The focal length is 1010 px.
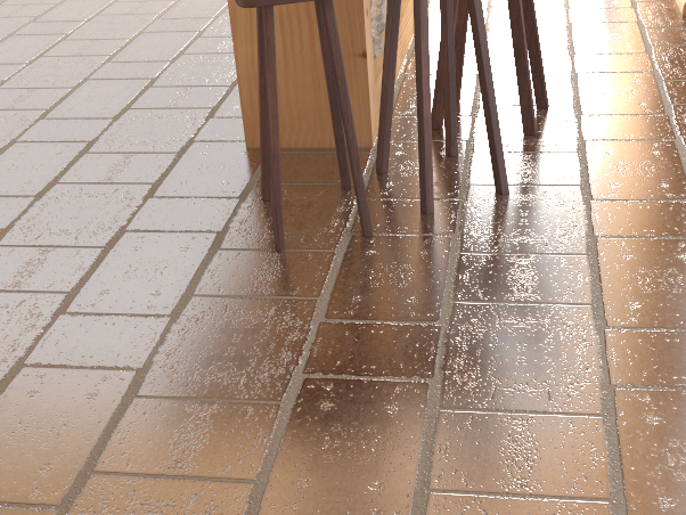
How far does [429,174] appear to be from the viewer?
3.51m

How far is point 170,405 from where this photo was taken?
270 centimetres

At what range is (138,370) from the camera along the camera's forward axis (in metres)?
2.85

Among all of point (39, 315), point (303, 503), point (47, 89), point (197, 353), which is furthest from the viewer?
point (47, 89)

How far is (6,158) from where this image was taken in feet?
14.1

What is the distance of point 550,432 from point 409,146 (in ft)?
6.09

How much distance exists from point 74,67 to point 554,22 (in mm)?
2603

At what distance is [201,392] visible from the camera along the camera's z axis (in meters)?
2.74

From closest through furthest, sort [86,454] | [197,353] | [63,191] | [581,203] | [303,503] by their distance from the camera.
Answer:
[303,503] → [86,454] → [197,353] → [581,203] → [63,191]

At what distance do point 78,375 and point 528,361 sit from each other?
125 centimetres

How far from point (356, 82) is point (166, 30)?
89.0 inches

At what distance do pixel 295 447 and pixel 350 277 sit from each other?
820 mm

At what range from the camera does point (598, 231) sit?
335 cm

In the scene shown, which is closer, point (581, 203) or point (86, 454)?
point (86, 454)

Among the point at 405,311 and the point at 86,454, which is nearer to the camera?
the point at 86,454

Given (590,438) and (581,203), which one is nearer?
(590,438)

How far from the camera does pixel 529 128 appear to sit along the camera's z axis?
410 cm

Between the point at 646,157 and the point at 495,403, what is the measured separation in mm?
1642

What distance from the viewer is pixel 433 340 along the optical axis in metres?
2.87

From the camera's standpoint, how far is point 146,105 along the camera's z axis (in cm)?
476

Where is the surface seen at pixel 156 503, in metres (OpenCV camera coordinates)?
(-0.43, 0.57, 2.38)

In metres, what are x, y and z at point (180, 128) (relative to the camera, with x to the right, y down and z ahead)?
(-0.72, -0.57, 4.47)

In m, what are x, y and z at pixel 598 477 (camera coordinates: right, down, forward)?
(0.59, 0.50, 2.33)
